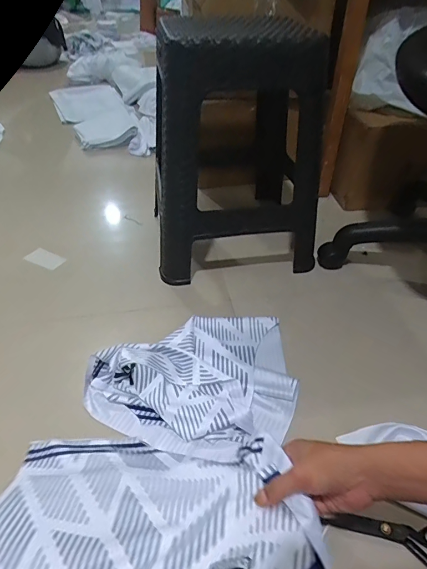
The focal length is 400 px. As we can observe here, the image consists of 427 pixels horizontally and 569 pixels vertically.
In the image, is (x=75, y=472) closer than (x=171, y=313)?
Yes

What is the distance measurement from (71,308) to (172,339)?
9.95 inches

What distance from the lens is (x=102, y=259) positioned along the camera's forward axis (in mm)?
905

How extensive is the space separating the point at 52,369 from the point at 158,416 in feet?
0.841

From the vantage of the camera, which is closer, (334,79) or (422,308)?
(422,308)

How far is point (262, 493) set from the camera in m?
0.470

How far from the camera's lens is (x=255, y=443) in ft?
1.735

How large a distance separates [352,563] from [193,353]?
378 mm

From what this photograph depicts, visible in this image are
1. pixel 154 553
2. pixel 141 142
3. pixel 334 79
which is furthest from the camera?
pixel 141 142

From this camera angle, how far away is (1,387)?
72.2 cm

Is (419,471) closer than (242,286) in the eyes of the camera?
Yes

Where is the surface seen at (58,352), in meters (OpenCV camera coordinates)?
(-0.305, 0.135, 0.784)

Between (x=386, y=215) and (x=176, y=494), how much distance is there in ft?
2.922

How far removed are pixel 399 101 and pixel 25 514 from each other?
3.522 ft

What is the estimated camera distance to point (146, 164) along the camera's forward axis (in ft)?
4.472

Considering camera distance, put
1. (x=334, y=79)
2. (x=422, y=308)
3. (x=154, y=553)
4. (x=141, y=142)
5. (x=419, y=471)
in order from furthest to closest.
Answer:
1. (x=141, y=142)
2. (x=334, y=79)
3. (x=422, y=308)
4. (x=154, y=553)
5. (x=419, y=471)

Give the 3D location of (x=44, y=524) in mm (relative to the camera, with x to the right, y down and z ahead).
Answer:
(-206, 291, 484)

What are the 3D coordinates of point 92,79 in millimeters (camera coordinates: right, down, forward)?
(-581, -982, 1908)

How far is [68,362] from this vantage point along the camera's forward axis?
0.767 metres

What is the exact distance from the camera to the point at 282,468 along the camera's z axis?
482 millimetres

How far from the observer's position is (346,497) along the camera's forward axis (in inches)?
17.28

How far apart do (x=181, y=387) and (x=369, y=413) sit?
0.347 meters

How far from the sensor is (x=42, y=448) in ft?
1.963
